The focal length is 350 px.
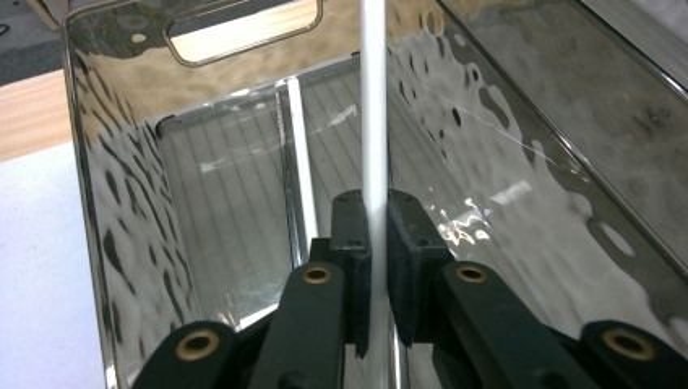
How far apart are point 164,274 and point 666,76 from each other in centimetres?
20.8

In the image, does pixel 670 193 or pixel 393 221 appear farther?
pixel 670 193

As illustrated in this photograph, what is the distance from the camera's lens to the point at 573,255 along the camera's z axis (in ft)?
0.44

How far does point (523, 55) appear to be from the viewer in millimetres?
187

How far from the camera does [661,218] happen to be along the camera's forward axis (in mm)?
149

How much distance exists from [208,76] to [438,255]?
0.19m

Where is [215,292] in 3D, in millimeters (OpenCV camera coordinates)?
(-62, 47, 169)

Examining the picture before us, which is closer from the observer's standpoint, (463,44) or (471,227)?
(463,44)

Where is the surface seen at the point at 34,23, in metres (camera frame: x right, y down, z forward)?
(-1.134, -0.632, 1.287)

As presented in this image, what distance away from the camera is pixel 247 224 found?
185 millimetres

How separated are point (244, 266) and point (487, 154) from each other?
0.13 metres

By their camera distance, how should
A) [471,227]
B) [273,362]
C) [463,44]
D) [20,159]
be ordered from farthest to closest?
[20,159] > [471,227] > [463,44] > [273,362]

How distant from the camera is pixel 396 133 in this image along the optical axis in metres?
0.21

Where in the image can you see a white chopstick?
(374, 122)

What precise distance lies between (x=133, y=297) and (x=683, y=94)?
7.95 inches

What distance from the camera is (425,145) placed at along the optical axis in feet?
0.67

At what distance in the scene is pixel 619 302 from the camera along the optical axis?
0.12 m

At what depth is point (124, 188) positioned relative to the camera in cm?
13.8
